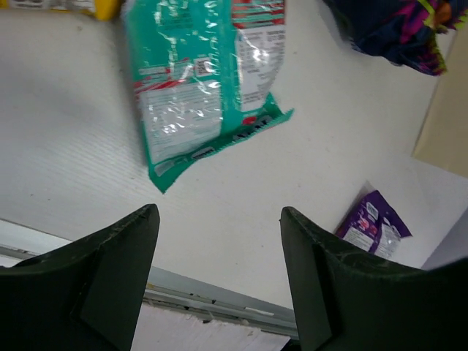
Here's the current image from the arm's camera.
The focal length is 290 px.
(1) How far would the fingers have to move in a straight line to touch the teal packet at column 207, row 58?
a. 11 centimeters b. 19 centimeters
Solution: a. 11 centimeters
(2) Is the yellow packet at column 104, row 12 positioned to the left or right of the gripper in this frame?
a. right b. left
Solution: b. left
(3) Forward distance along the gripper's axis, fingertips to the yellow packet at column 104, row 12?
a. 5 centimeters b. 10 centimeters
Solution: b. 10 centimeters
